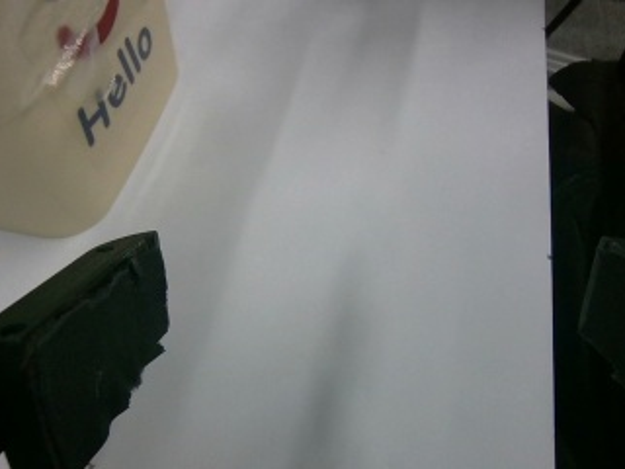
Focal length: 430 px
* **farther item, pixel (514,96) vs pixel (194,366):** Pixel (514,96).
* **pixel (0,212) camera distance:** 8 inches.
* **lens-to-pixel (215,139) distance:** 10 inches.
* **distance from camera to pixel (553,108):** 11 inches.
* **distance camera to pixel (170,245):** 9 inches.
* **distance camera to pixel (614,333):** 3 inches.
